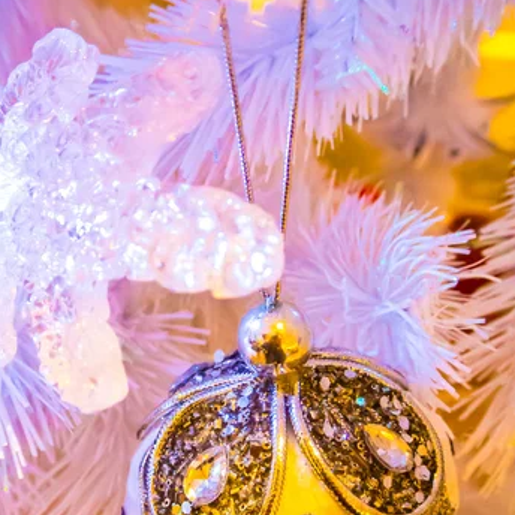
<question>What's the clear rhinestone gem at (x=207, y=476)'s width (meters)? Tell me briefly.</question>
<answer>Around 0.009 meters across.</answer>
<question>Can the hand, opened 0.03 meters, get around the ornament metal cap?</question>
<answer>Yes.</answer>
<question>how long is the clear rhinestone gem at (x=207, y=476)
Use meters. Answer in a sentence.</question>
<answer>That's around 0.015 meters.</answer>
<question>What's the distance between the clear rhinestone gem at (x=207, y=476) and the ornament metal cap at (x=274, y=336) (meters)? Tell me briefly.</question>
<answer>Just about 0.037 meters.</answer>
